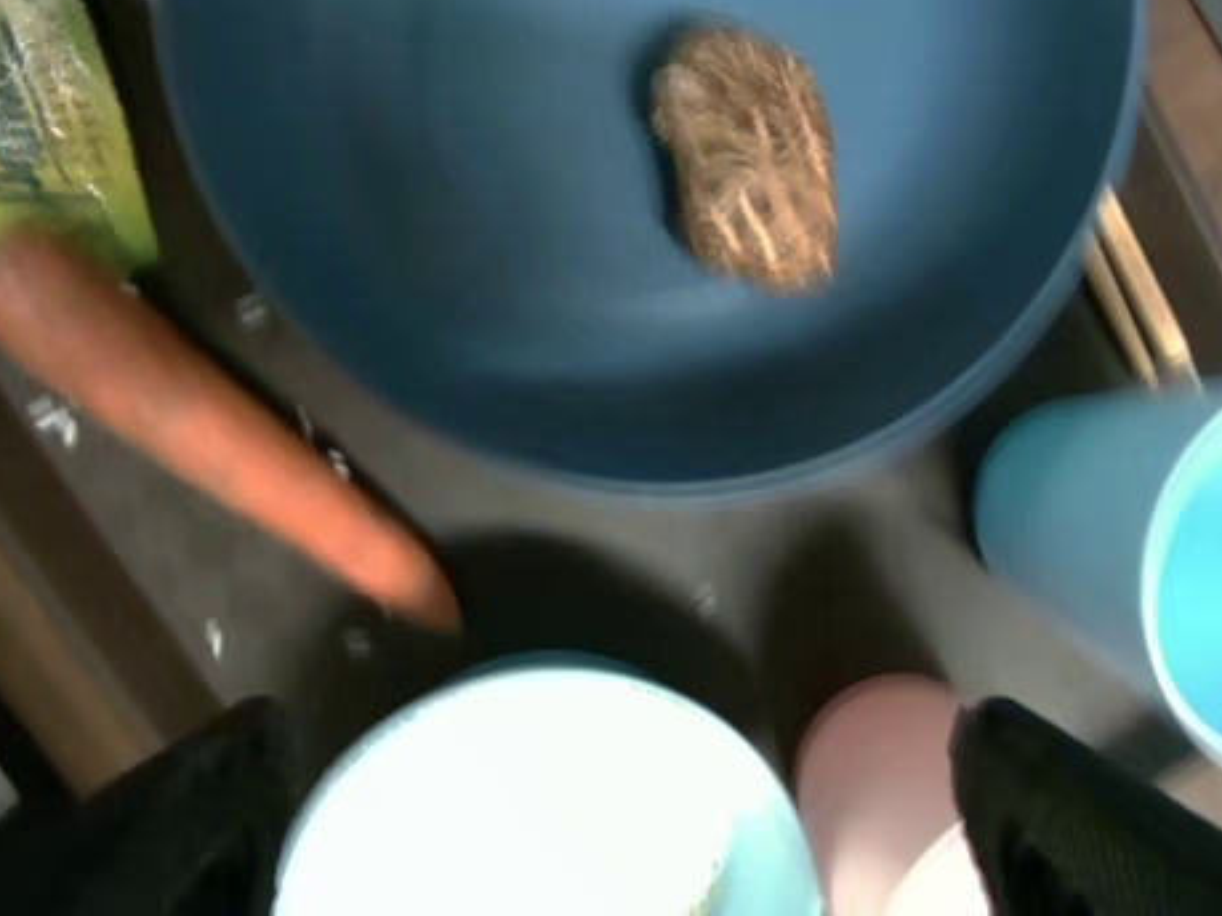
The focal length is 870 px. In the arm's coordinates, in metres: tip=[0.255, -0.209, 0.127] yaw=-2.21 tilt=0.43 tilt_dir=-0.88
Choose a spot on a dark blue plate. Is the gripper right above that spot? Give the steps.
Dark blue plate: at (408, 91)
Spot straight below the gripper: (572, 546)
Error right in the picture: about -0.042 m
Error up in the picture: about 0.113 m
Picture right, in the arm's axes = (cos(yaw), sin(yaw)) = (cos(-2.21), sin(-2.21)) = (-0.597, -0.803)
Picture up, in the arm's axes = (-sin(yaw), cos(yaw)) = (0.803, -0.597)
Move = error right * picture right + error up * picture up = -0.042 * (-0.597, -0.803) + 0.113 * (0.803, -0.597) = (0.116, -0.034) m
Target = tip + move = (0.255, -0.209) + (0.116, -0.034) = (0.371, -0.243) m
Distance to move = sqrt(0.116^2 + (-0.034)^2) = 0.121 m
Lined up (within 0.02 m)? 0.121 >= 0.02, so no
